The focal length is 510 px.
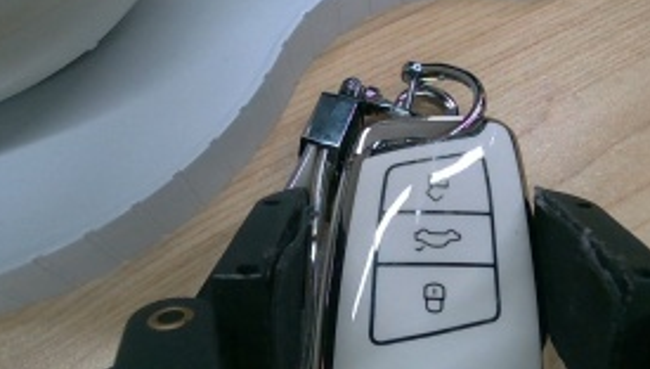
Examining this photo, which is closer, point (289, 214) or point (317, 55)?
point (289, 214)

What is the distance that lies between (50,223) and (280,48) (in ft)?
0.203

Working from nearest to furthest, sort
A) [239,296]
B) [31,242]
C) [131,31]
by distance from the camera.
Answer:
[239,296], [31,242], [131,31]

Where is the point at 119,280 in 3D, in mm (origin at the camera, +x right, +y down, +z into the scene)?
(-44, 21, 115)

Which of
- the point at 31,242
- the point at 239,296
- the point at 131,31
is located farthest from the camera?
the point at 131,31

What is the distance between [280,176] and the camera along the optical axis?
0.119 meters

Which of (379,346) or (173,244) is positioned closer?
(379,346)

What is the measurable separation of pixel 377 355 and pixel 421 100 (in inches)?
2.48

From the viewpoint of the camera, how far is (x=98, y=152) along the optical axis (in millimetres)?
115

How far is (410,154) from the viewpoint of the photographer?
95mm

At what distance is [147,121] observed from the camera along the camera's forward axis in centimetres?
11.7

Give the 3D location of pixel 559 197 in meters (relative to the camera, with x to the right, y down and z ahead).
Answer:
(0.041, 0.002, 0.087)

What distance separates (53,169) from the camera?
114 mm

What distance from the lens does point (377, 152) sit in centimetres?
9.7

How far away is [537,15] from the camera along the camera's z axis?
5.54 inches

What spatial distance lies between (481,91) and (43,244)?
9.7 cm

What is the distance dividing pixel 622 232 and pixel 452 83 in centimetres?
6.4

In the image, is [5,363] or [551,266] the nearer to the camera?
[551,266]

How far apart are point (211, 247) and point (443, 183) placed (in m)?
0.054

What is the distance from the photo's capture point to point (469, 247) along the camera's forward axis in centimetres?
8.5

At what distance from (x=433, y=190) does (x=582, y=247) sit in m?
0.027

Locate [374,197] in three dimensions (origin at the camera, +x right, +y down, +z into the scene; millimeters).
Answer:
(9, 2, 92)

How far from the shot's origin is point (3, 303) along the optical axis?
0.362 ft
